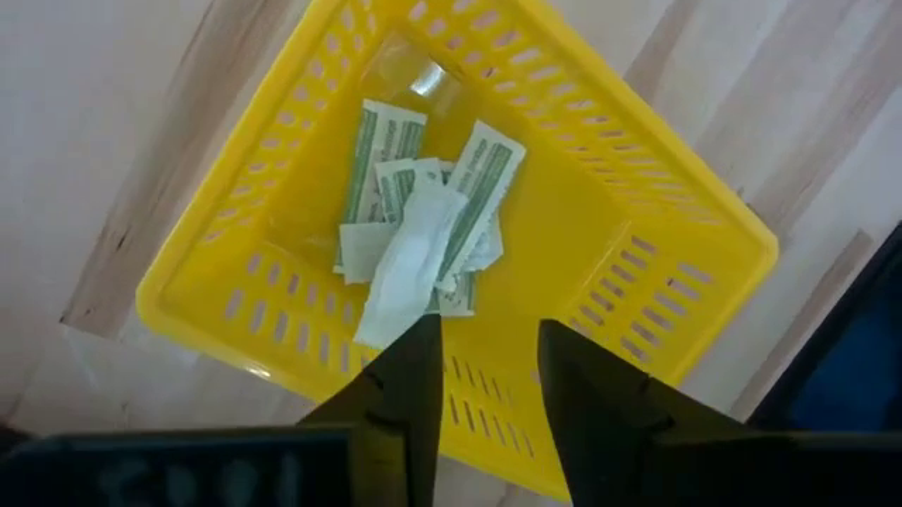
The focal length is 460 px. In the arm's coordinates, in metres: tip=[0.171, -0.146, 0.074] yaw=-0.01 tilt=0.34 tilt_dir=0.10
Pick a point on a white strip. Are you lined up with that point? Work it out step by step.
White strip: at (410, 261)
Where the gripper would land: (433, 267)
Offset right in the image ≈ -0.008 m
Offset up in the image ≈ 0.003 m
Image right, in the arm's axes = (cos(yaw), sin(yaw)) = (cos(-0.01), sin(-0.01)) = (1.000, -0.010)
Image up, in the arm's axes = (-sin(yaw), cos(yaw)) = (0.010, 1.000)
Move = offset right · image right + offset up · image up = -0.008 · (1.000, -0.010) + 0.003 · (0.010, 1.000) = (-0.008, 0.003) m
New position = tip + move = (0.171, -0.146) + (-0.008, 0.003) = (0.163, -0.143) m
Length of the move = √((-0.008)² + 0.003²) = 0.009 m
Lined up (within 0.02 m)? 0.009 < 0.02, so yes
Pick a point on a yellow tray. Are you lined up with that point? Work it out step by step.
Yellow tray: at (663, 211)
Where the gripper would land: (433, 267)
Offset right in the image ≈ 0.083 m
Offset up in the image ≈ 0.016 m
Image right, in the arm's axes = (cos(yaw), sin(yaw)) = (cos(-0.01), sin(-0.01)) = (1.000, -0.010)
Image up, in the arm's axes = (-sin(yaw), cos(yaw)) = (0.010, 1.000)
Move = offset right · image right + offset up · image up = 0.083 · (1.000, -0.010) + 0.016 · (0.010, 1.000) = (0.083, 0.015) m
New position = tip + move = (0.171, -0.146) + (0.083, 0.015) = (0.254, -0.131) m
Length of the move = √(0.083² + 0.015²) = 0.084 m
Lined up (within 0.02 m)? 0.084 ≥ 0.02, so no
